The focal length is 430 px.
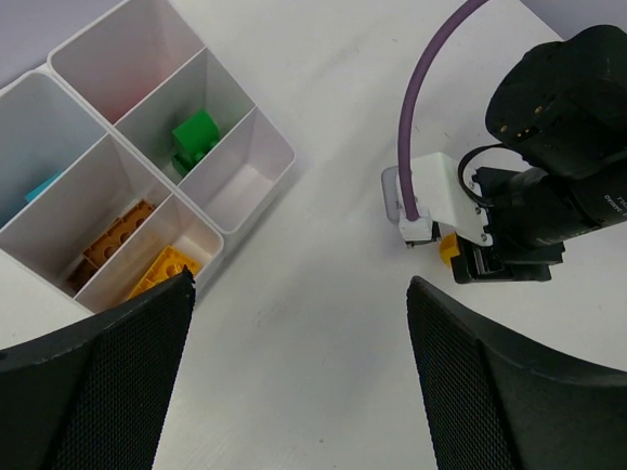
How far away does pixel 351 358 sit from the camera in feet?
1.249

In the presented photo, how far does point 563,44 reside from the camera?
0.684ft

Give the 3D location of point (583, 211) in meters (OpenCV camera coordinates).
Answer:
(0.163, -0.014, 0.254)

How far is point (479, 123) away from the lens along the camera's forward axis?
1.624 feet

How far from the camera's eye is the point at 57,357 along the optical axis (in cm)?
7.6

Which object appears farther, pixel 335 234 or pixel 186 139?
pixel 335 234

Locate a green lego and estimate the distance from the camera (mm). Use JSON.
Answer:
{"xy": [195, 138], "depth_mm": 332}

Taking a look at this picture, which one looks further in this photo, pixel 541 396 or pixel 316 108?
pixel 316 108

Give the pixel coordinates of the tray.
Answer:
[218, 223]

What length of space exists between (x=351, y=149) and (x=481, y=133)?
6.54 inches

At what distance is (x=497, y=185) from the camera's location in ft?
1.025

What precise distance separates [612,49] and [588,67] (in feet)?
0.052

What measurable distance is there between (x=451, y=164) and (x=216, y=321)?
228mm

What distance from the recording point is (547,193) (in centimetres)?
26.6

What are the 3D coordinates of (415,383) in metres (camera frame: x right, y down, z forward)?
(0.093, 0.136, 0.388)

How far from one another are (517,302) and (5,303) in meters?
0.466

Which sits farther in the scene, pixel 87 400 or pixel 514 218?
pixel 514 218

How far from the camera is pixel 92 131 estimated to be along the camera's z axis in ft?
0.934

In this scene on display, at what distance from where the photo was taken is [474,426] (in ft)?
0.283
